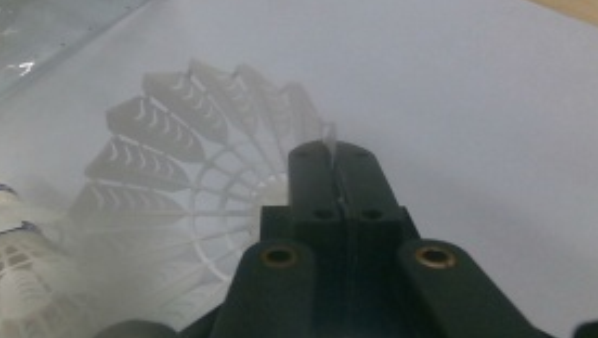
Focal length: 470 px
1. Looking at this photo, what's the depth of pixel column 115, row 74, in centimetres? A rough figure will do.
About 25cm.
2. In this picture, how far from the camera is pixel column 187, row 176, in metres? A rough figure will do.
Approximately 0.18m.
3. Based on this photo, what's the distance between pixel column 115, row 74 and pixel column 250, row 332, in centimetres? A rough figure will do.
About 22cm.
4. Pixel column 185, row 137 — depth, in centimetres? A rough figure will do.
The camera is 18cm from pixel column 185, row 137.
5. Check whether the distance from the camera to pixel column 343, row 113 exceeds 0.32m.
No.
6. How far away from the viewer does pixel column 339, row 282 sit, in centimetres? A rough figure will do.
Somewhere near 9cm.
